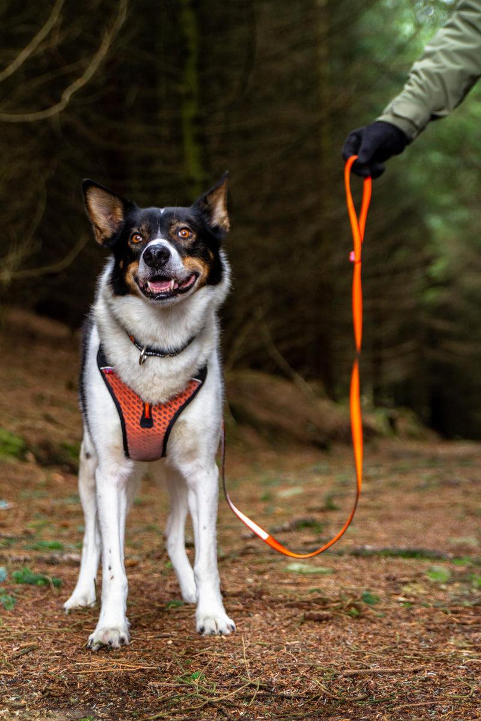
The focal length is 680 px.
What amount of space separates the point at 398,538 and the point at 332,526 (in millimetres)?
662

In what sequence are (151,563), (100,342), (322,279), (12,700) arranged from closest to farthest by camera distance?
(12,700) → (100,342) → (151,563) → (322,279)

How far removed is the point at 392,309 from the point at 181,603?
21.7 m

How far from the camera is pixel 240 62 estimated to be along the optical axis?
41.1 ft

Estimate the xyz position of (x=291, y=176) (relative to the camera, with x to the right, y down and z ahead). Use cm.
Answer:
(122, -438, 1620)

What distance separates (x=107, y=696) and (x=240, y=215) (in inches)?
385

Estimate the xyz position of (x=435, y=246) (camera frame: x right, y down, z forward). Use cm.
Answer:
(761, -444, 2655)

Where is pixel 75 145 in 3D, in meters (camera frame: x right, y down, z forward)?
(-3.07, -3.99, 12.65)

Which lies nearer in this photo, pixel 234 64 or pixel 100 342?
pixel 100 342

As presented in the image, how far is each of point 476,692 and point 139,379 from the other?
200cm

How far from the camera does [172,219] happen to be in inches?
142

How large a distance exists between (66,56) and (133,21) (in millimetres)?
1666

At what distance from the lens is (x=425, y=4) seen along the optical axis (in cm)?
1122

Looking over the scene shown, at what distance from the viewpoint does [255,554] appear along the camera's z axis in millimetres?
4836

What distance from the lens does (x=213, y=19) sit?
1215 cm

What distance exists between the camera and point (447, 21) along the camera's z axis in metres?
3.85

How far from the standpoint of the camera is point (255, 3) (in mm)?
10992

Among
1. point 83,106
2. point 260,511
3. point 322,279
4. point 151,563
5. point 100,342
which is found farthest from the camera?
point 322,279

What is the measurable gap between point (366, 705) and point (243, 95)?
11067mm

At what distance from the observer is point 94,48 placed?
11.7 meters

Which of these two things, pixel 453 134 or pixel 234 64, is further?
pixel 453 134

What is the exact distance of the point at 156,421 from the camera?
3326 millimetres
